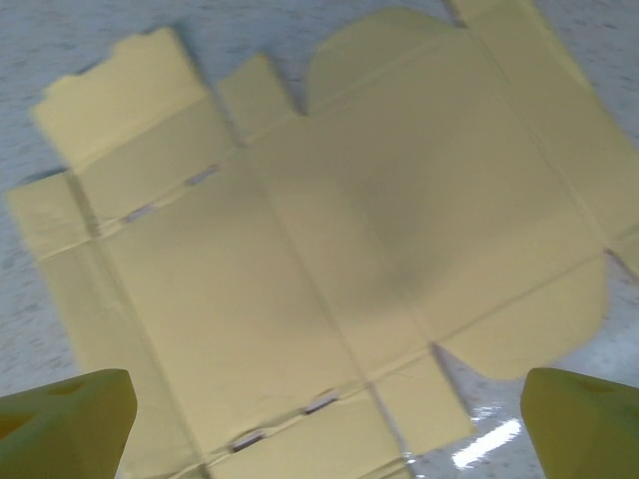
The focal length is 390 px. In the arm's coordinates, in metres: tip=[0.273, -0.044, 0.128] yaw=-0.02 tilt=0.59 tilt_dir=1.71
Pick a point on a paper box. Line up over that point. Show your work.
Paper box: at (274, 261)
Spot straight below the gripper: (349, 334)
Gap right in the image ≈ -0.041 m
Gap up in the image ≈ 0.040 m
Image right, in the arm's axes = (cos(yaw), sin(yaw)) = (cos(-0.02), sin(-0.02)) = (1.000, -0.020)
Image up, in the arm's axes = (-sin(yaw), cos(yaw)) = (0.020, 1.000)
Move = gap right * image right + gap up * image up = -0.041 * (1.000, -0.020) + 0.040 * (0.020, 1.000) = (-0.040, 0.041) m
Target = tip + move = (0.273, -0.044) + (-0.040, 0.041) = (0.233, -0.003) m
Distance to move = sqrt((-0.040)^2 + 0.041^2) = 0.057 m
Lined up before the move (within 0.02 m)? 0.057 >= 0.02, so no
